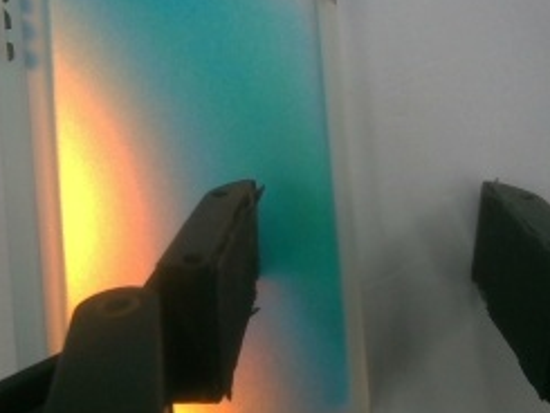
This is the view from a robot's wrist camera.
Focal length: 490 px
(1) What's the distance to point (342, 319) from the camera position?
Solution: Approx. 11.4 cm.
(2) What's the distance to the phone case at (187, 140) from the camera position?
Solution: Approx. 11.7 cm.
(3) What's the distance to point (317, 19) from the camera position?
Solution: Approx. 11.1 cm.
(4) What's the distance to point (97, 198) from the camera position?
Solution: Approx. 12.1 cm.
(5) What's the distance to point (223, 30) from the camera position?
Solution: Approx. 11.4 cm.
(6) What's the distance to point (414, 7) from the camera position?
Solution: Approx. 10.8 cm.
